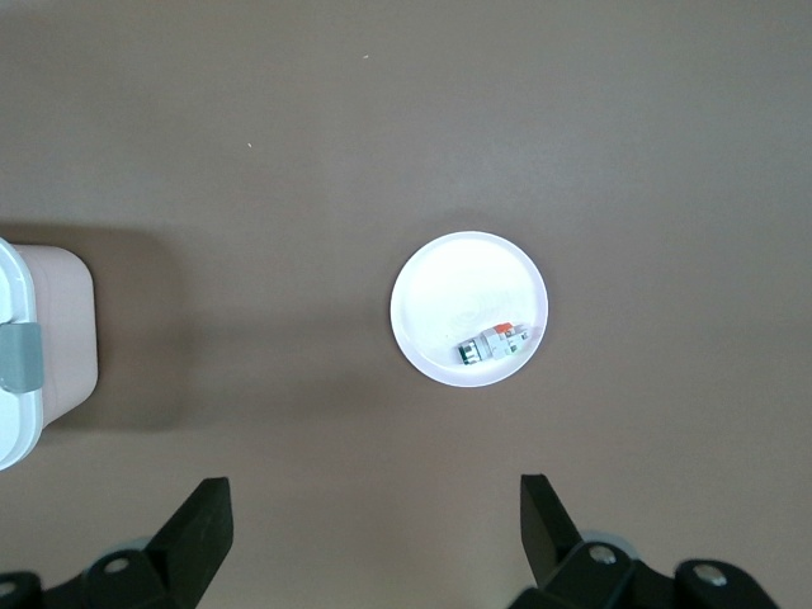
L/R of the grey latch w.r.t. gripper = left
